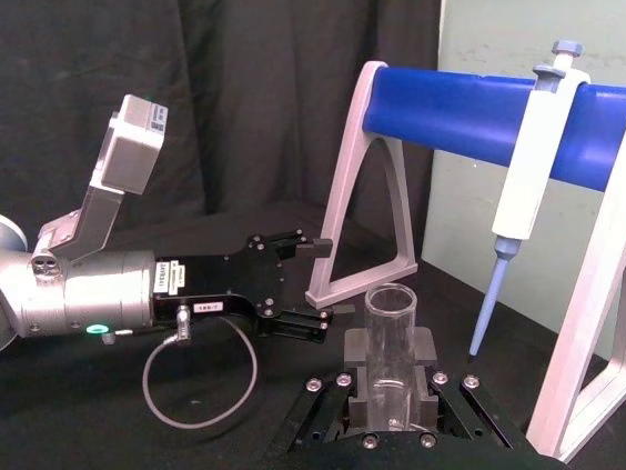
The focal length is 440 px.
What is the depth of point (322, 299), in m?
0.526
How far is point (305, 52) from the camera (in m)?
0.787
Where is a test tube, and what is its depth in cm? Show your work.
Location: (391, 302)
Opposite edges: (366, 357), (414, 357)
Apparent size = 414 - 366 = 48 px
True size ≈ 1.5 cm
Depth = focal length × true size / apparent size = 440 × 1.5 / 48 = 13.8 cm
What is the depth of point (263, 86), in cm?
77.1
